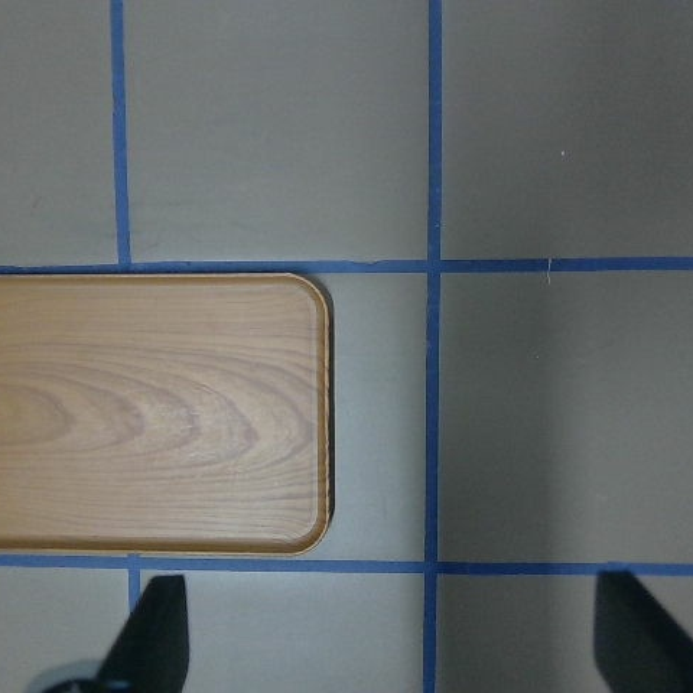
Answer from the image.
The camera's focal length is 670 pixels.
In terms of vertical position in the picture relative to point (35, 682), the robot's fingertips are further up.
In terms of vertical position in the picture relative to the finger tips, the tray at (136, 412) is further up.
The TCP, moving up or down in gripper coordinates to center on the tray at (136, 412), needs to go 3.3 centimetres down.
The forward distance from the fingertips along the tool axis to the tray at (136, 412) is 37.3 centimetres.
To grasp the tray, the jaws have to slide left.
